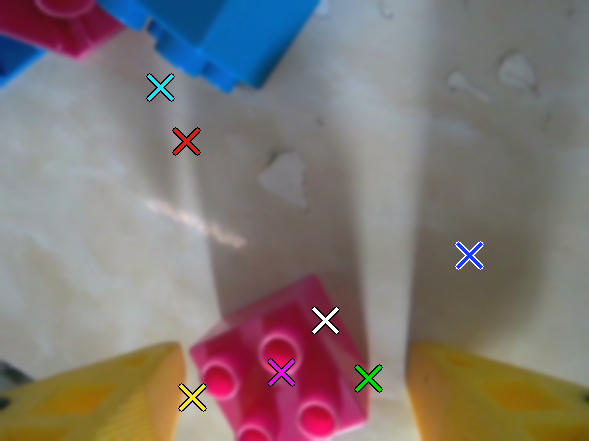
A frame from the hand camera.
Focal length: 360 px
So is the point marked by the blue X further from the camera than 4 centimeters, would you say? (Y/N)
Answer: Y
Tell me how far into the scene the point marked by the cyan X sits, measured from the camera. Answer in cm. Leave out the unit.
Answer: 9.7
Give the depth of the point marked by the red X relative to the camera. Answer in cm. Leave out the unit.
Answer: 9.8
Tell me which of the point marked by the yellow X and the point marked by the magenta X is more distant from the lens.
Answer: point marked by the yellow X
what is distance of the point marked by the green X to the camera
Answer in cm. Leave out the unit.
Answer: 9.0
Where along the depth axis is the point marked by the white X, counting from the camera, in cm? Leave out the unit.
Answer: 8.4
